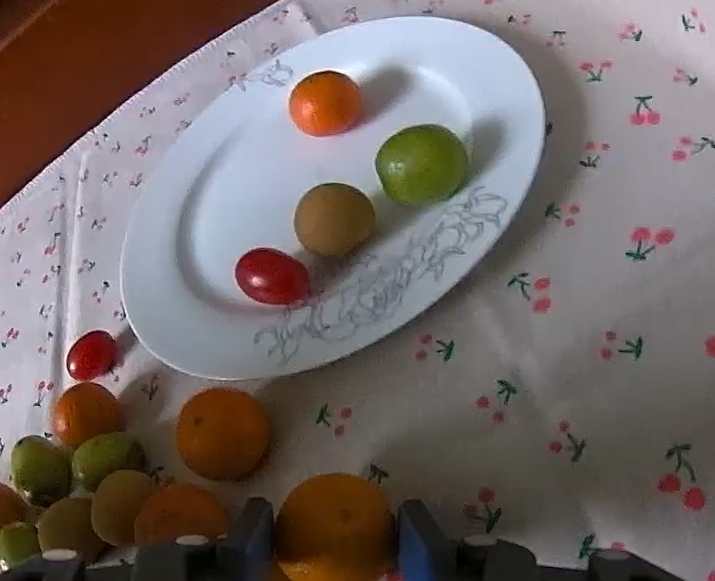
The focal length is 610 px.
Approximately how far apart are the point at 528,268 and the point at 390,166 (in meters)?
0.061

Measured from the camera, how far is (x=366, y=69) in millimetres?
293

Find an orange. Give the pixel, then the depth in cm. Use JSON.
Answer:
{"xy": [336, 533], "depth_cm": 12.6}

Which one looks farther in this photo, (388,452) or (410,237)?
(410,237)

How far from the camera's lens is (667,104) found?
210mm

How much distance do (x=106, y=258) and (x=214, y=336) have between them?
12.6 cm

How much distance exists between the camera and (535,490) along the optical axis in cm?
15.4

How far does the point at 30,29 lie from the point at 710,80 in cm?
40.1

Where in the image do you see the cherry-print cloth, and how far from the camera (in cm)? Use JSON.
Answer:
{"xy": [707, 280], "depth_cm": 16.4}

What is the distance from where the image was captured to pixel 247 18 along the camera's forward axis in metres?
0.399

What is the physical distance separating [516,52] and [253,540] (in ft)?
0.801

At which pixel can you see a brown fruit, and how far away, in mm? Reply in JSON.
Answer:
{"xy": [335, 220], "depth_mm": 216}

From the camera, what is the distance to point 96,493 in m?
0.198

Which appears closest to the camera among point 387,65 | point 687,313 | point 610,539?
point 610,539

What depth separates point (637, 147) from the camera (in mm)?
205

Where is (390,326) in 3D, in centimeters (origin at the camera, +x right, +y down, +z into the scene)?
(1.0, 1.1, 19.3)

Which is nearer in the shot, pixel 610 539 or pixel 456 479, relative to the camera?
pixel 610 539

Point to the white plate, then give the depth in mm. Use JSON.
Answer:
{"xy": [208, 206], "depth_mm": 292}

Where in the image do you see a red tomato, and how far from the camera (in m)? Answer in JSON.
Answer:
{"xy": [271, 277], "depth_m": 0.220}

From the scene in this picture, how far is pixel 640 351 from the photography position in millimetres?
162

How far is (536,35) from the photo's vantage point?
0.268 m

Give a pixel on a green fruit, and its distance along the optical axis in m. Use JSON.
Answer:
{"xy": [422, 165], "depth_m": 0.210}

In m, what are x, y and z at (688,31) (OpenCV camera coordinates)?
(0.140, -0.115, 0.216)
